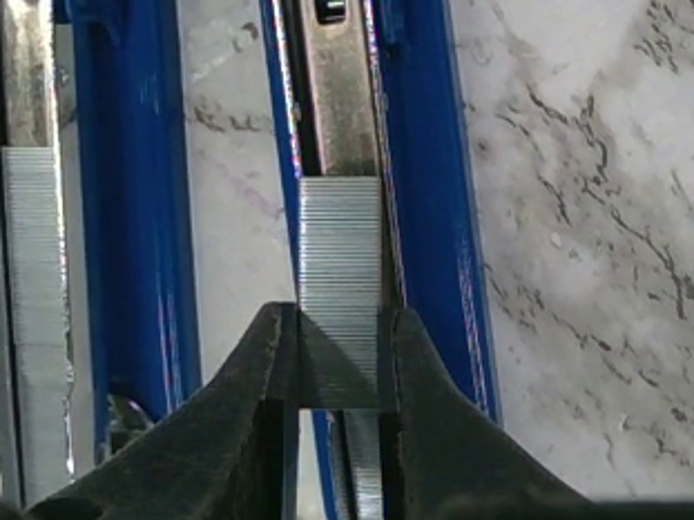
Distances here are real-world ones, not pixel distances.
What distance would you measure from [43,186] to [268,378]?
7.6 cm

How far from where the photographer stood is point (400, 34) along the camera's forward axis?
160 millimetres

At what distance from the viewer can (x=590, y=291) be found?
0.18m

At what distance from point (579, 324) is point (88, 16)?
10.5cm

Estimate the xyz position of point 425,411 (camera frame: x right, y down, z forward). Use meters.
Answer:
(0.008, 0.015, 0.100)

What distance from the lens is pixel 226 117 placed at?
187 millimetres

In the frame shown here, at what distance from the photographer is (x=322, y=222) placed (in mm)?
153

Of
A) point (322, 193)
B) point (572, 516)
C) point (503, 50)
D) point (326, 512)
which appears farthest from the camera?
point (326, 512)

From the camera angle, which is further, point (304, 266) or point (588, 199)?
point (588, 199)

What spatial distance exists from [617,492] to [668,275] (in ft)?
0.15

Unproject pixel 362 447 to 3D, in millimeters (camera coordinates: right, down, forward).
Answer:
(3, 30, 161)

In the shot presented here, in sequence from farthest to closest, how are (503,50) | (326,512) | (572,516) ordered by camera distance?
(326,512), (503,50), (572,516)

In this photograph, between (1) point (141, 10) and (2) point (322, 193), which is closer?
(2) point (322, 193)

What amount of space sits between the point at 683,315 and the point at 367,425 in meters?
0.07

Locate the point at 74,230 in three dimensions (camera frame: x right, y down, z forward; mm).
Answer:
(-47, -5, 171)

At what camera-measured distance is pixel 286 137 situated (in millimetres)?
169

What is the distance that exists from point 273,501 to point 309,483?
0.11 metres

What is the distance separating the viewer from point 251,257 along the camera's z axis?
19.3 cm

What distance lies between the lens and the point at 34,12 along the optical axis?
16.2 cm

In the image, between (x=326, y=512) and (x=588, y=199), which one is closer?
(x=588, y=199)

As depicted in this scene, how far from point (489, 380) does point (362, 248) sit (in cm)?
4.7

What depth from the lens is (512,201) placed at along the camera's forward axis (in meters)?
0.18

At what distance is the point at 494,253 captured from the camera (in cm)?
18.3
